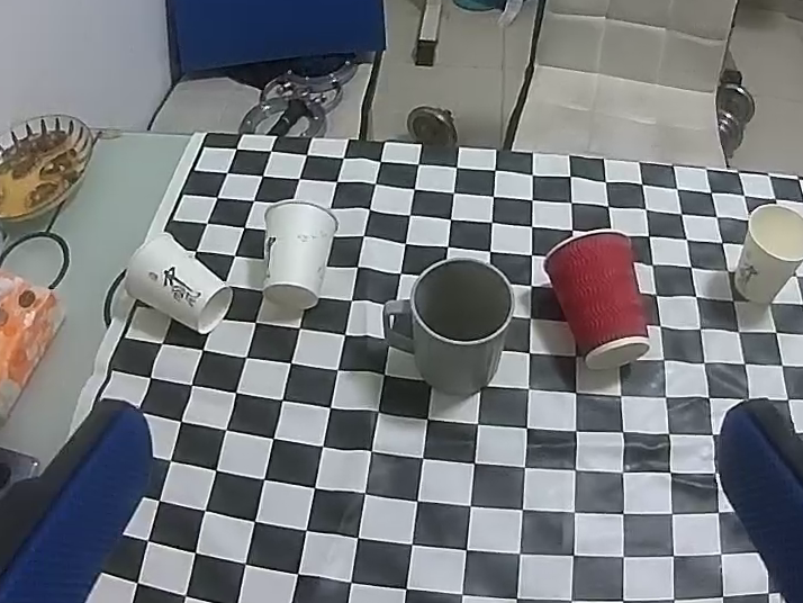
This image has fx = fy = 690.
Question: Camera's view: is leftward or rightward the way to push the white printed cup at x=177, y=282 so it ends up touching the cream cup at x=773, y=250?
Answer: rightward

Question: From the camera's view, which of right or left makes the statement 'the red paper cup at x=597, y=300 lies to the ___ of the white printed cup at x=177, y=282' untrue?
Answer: left

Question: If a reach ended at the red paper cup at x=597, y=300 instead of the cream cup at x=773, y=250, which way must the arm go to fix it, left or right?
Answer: right

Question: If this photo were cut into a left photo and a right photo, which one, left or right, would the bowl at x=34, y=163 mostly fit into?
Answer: left

